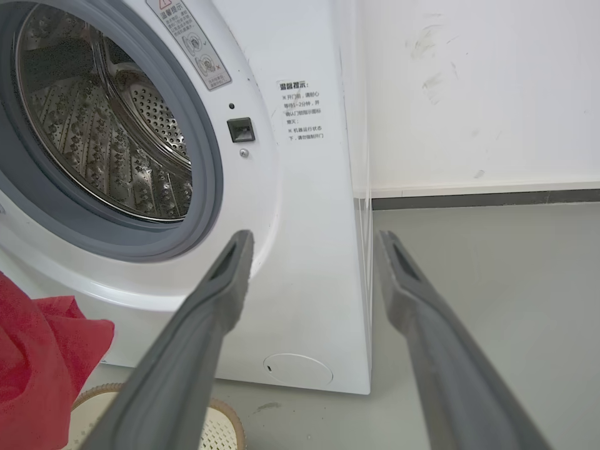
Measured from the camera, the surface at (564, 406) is 459 mm away.
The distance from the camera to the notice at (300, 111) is 247 mm.
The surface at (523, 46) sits 653 mm from the camera.
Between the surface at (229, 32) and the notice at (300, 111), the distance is 81 mm.
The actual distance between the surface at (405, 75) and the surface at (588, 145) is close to 496 mm.
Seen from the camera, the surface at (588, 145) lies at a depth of 733 mm.
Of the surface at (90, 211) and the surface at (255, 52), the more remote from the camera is the surface at (90, 211).
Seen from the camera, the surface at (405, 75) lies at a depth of 746 mm.
